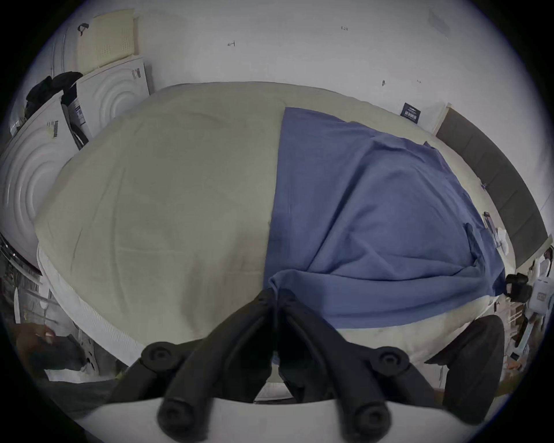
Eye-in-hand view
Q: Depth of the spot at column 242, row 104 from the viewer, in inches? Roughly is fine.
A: 15 inches
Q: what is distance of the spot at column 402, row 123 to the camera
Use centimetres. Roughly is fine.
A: 61 centimetres
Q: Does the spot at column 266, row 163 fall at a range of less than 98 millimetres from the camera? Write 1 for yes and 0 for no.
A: 0
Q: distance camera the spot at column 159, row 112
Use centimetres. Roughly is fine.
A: 37 centimetres
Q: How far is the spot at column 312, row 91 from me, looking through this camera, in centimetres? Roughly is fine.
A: 64 centimetres
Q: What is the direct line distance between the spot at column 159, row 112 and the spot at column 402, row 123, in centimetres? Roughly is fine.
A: 112 centimetres
